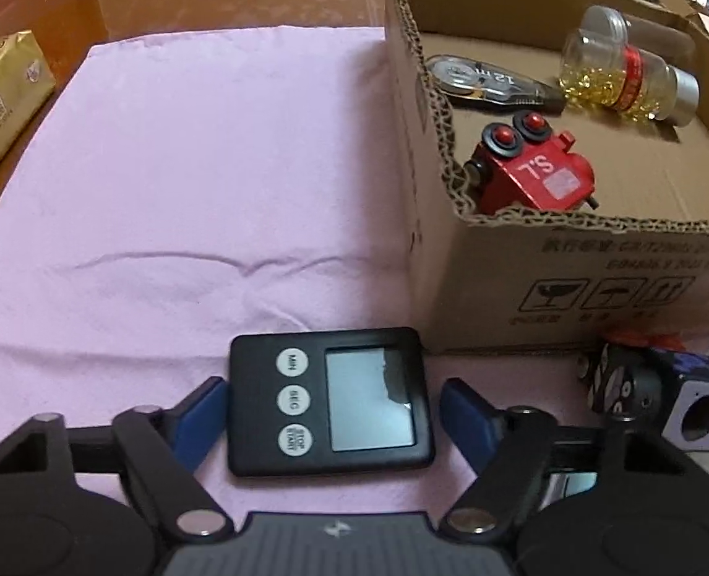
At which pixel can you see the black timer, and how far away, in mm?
(330, 403), 146 mm

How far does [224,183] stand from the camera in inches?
8.46

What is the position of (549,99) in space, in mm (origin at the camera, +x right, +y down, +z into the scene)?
(114, -109, 236)

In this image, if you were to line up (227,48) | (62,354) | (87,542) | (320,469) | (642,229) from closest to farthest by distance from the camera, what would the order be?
(87,542) < (642,229) < (320,469) < (62,354) < (227,48)

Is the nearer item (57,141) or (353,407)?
(353,407)

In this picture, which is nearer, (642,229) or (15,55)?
(642,229)

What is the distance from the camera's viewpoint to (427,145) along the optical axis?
0.141 meters

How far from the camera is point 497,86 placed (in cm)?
23.3

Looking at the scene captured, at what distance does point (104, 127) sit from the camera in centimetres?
24.1

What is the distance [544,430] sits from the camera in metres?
0.091

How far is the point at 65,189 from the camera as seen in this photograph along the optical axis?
0.212m

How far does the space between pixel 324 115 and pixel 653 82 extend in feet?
0.677

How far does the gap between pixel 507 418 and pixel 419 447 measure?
0.148ft

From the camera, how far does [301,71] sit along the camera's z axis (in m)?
0.274

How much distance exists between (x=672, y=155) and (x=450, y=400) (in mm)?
232

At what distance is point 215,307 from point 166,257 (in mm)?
37

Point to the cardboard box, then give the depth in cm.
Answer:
[621,258], 12.0 cm

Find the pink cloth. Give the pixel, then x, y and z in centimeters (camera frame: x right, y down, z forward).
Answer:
(169, 159), at (-9.8, -6.8, 22.4)

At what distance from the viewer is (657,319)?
0.508 feet

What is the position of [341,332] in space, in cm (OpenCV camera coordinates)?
(-0.4, 1.5, 15.8)
